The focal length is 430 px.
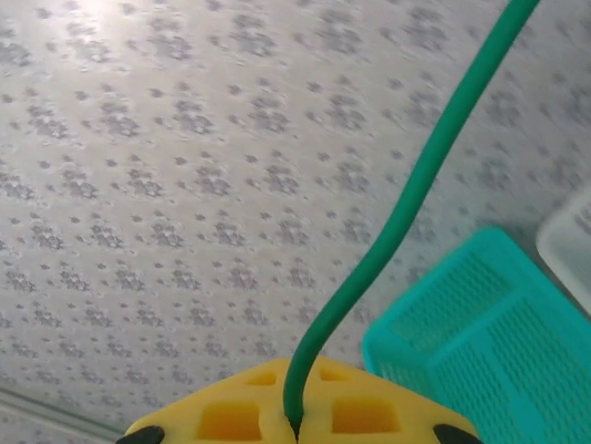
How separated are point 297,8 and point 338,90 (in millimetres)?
94

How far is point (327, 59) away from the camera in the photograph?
446mm

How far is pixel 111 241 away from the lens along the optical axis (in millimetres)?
606

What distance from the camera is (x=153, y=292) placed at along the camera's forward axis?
669 millimetres

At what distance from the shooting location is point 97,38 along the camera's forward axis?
437 millimetres

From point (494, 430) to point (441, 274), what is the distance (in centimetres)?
20.0

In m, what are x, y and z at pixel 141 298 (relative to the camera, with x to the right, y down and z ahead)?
(-0.242, 0.120, 0.677)

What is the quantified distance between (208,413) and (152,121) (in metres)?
0.472

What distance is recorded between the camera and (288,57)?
44.6 centimetres

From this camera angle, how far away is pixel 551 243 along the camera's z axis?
48.8 cm

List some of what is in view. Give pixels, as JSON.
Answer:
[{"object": "green strand", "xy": [413, 193]}]

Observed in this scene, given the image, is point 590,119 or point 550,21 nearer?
point 550,21

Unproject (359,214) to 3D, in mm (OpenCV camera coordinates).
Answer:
(83, -10, 570)

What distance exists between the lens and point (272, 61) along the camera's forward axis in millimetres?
449

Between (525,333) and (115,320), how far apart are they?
0.614 meters

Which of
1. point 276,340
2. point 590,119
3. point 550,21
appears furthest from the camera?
point 276,340

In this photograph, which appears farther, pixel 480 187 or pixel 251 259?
pixel 251 259

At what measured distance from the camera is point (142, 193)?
1.819ft
